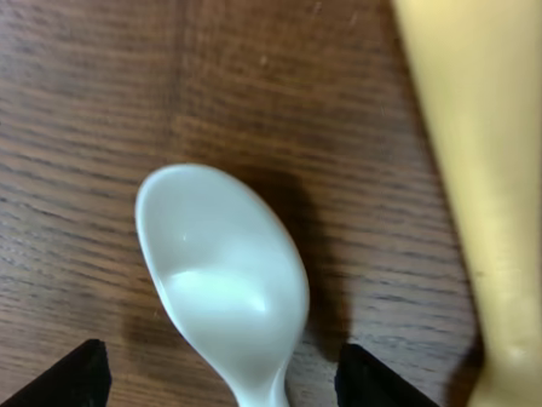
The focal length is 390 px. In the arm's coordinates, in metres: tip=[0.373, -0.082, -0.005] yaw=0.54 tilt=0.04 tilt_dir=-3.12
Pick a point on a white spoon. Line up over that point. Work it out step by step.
White spoon: pixel (218, 247)
Spot straight below the gripper: (220, 361)
Error right in the image ≈ 0.000 m
Error up in the image ≈ 0.031 m
Image right, in the arm's axes = (cos(yaw), sin(yaw)) = (cos(0.54), sin(0.54)) = (0.858, 0.514)
Image up, in the arm's axes = (-sin(yaw), cos(yaw)) = (-0.514, 0.858)
Move = error right * image right + error up * image up = 0.000 * (0.858, 0.514) + 0.031 * (-0.514, 0.858) = (-0.016, 0.027) m
Target = tip + move = (0.373, -0.082) + (-0.016, 0.027) = (0.357, -0.055) m
Distance to move = sqrt((-0.016)^2 + 0.027^2) = 0.031 m
Lined up to begin with (within 0.02 m)? 0.031 >= 0.02, so no
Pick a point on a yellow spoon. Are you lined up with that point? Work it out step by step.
Yellow spoon: pixel (476, 40)
Spot straight below the gripper: (220, 361)
Error right in the image ≈ 0.044 m
Error up in the image ≈ 0.071 m
Image right, in the arm's axes = (cos(yaw), sin(yaw)) = (cos(0.54), sin(0.54)) = (0.858, 0.514)
Image up, in the arm's axes = (-sin(yaw), cos(yaw)) = (-0.514, 0.858)
Move = error right * image right + error up * image up = 0.044 * (0.858, 0.514) + 0.071 * (-0.514, 0.858) = (0.001, 0.084) m
Target = tip + move = (0.373, -0.082) + (0.001, 0.084) = (0.374, 0.002) m
Distance to move = sqrt(0.001^2 + 0.084^2) = 0.084 m
Lined up (within 0.02 m)? 0.084 >= 0.02, so no
